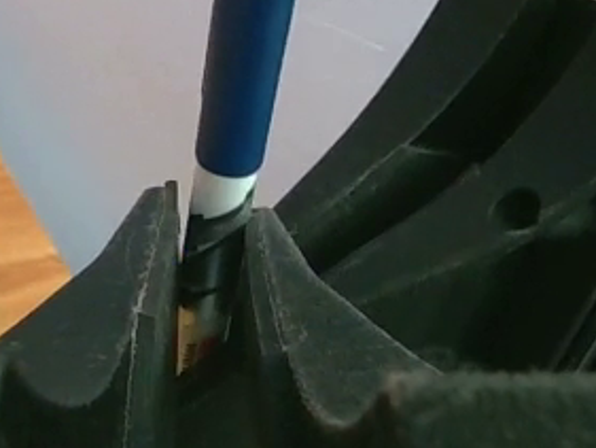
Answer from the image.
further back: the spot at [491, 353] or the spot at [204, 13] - the spot at [204, 13]
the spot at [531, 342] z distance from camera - 17 centimetres
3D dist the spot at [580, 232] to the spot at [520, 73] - 4 centimetres
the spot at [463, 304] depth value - 17 centimetres
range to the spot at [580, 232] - 17 centimetres
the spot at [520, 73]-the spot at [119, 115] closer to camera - the spot at [520, 73]
